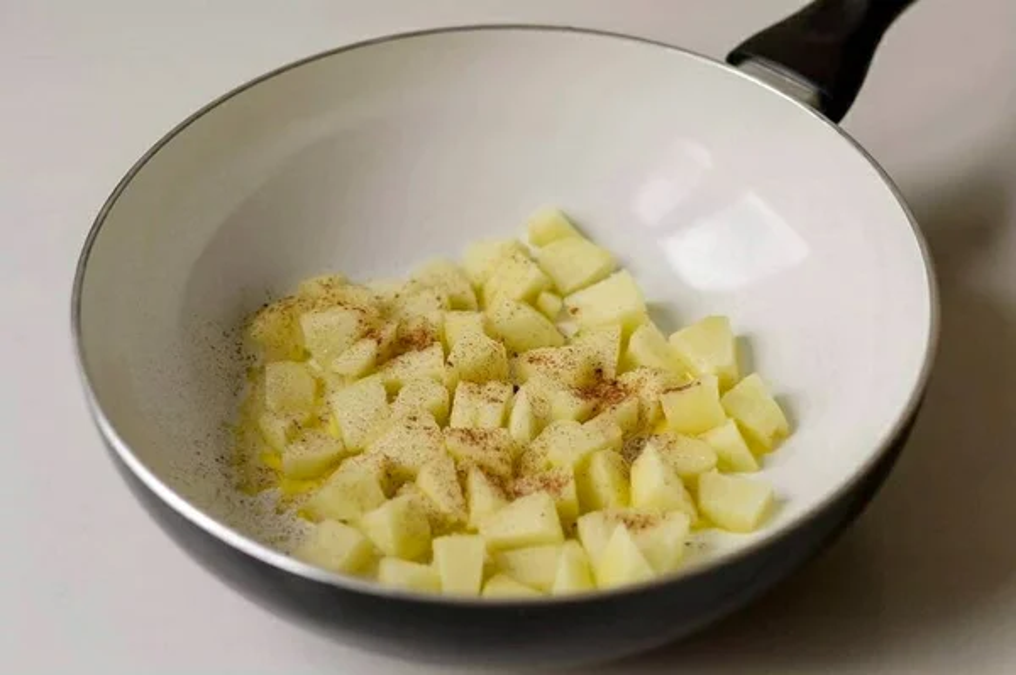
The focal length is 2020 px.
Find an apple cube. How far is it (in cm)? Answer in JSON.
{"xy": [524, 523], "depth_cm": 56.4}
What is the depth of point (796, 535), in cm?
52.2
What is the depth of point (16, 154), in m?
0.758
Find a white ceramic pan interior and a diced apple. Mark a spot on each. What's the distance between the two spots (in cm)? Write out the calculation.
White ceramic pan interior: at (480, 178), depth ≈ 70.0 cm
Diced apple: at (608, 303), depth ≈ 65.6 cm
Difference in the image plane ≈ 6.1 cm
Depth difference = 70.0 - 65.6 = 4.4 cm
Total distance = sqrt(difference in the image plane^2 + depth difference^2) = sqrt(6.1^2 + 4.4^2) = 7.5 cm
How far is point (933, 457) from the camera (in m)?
0.617
